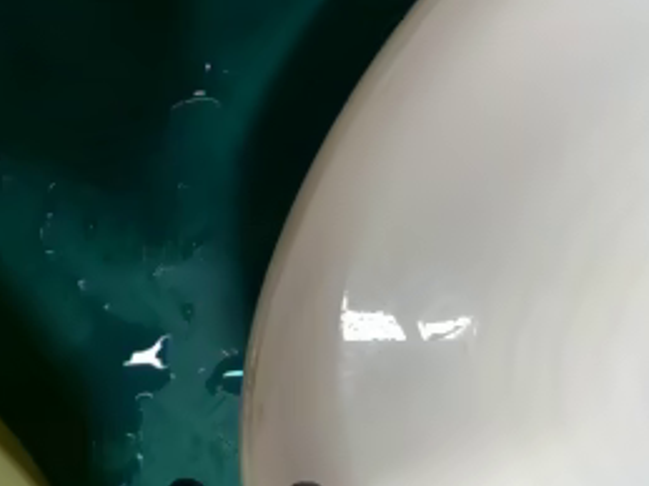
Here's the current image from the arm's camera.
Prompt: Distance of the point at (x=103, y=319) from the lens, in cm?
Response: The point at (x=103, y=319) sits about 11.7 centimeters away.

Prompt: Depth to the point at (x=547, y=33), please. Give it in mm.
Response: Its depth is about 107 millimeters.

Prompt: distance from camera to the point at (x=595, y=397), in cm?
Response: The depth is 13.4 centimeters.

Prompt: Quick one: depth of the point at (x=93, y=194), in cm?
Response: Looks like 10.8 centimeters.

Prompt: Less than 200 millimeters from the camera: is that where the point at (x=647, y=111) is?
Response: Yes

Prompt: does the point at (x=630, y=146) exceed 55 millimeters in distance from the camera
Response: Yes

